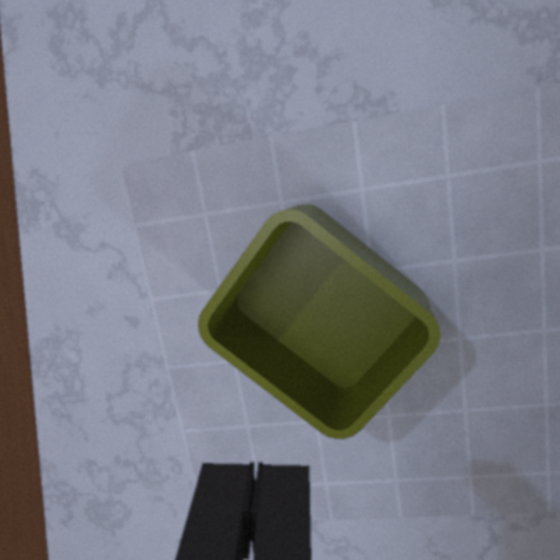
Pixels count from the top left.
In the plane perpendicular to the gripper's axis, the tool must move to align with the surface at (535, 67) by 15 cm right and 12 cm up.
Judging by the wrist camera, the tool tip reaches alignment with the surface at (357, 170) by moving up.
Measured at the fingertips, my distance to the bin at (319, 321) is 23 cm.
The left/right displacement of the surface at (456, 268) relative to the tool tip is 12 cm right.
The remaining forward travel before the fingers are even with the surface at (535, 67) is 23 cm.
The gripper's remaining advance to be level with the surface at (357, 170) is 23 cm.
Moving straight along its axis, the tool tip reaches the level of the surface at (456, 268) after 22 cm.
